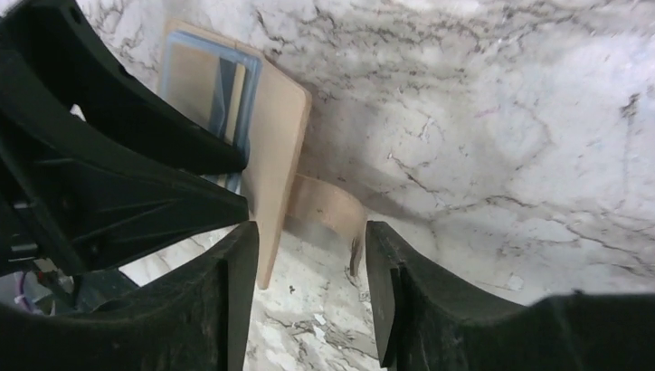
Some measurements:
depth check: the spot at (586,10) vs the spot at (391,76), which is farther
The spot at (391,76), by depth.

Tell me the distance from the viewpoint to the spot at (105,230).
Close to 17.5 cm.

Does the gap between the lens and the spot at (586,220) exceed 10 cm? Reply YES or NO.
YES.

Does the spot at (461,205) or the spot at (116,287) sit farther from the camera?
The spot at (116,287) is further away.

